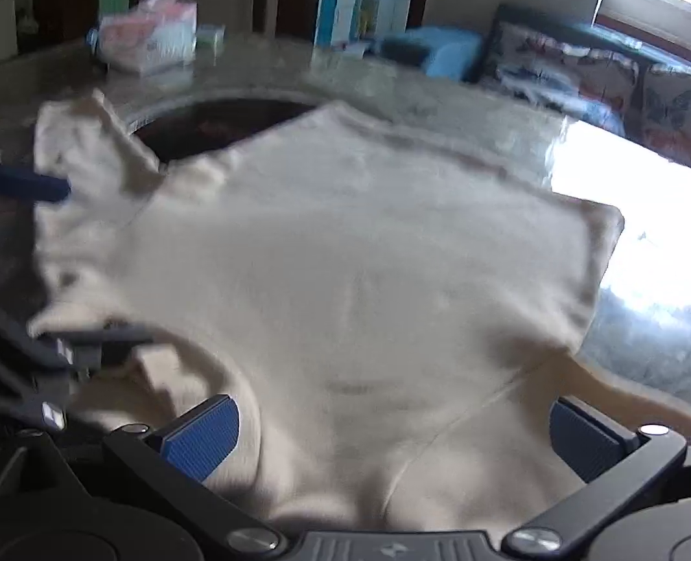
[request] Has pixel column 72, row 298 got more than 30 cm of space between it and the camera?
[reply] no
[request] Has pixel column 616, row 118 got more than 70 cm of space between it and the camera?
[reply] yes
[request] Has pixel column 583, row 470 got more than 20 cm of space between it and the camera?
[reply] no
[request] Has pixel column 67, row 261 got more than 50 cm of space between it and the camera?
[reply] no
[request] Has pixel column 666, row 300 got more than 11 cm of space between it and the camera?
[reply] yes
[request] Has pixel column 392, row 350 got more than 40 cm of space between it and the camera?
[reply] no
